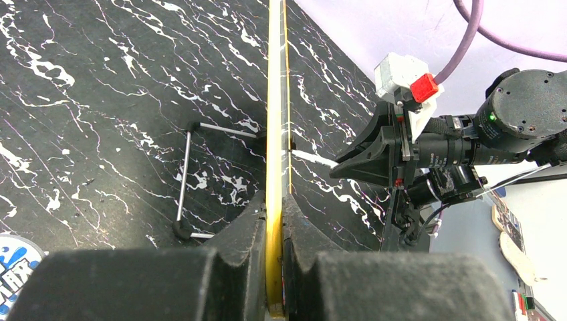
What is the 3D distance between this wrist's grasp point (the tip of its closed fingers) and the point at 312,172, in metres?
0.343

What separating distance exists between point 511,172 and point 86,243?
0.596m

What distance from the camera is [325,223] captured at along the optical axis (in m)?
0.459

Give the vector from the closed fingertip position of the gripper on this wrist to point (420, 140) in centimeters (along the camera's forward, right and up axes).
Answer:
(15.5, 15.3, 4.2)

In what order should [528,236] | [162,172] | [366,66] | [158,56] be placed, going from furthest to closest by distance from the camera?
[528,236]
[366,66]
[158,56]
[162,172]

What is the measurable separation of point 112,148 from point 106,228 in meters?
0.090

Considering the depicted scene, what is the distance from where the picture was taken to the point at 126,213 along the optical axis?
0.305 meters

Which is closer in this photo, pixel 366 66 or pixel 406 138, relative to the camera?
pixel 406 138

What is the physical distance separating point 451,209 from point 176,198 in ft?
2.214

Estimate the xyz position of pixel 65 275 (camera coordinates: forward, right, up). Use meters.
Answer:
(0.031, -0.023, -0.012)

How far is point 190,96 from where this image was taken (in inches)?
16.09

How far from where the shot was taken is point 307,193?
1.519ft

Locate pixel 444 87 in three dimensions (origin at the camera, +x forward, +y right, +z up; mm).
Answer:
(709, 413, 189)

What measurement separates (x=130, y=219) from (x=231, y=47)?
33.0 cm

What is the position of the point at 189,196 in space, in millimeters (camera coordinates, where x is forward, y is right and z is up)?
(350, -108, -41)

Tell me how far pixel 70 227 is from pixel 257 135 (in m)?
0.264

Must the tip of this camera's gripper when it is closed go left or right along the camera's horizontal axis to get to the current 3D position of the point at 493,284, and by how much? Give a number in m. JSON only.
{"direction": "right", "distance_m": 0.026}

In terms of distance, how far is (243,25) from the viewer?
21.18 inches

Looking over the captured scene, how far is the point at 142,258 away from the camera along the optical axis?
0.033 meters

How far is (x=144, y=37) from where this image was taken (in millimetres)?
404

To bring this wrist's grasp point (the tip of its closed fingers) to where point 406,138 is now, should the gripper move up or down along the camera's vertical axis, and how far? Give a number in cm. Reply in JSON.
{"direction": "up", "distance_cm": 4.3}

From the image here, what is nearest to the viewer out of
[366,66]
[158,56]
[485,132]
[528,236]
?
[485,132]

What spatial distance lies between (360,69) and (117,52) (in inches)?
21.97

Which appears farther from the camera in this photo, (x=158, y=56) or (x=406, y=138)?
(x=158, y=56)

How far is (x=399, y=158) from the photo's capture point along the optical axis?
0.307 m

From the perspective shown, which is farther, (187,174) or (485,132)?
(187,174)

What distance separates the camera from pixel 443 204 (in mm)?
554
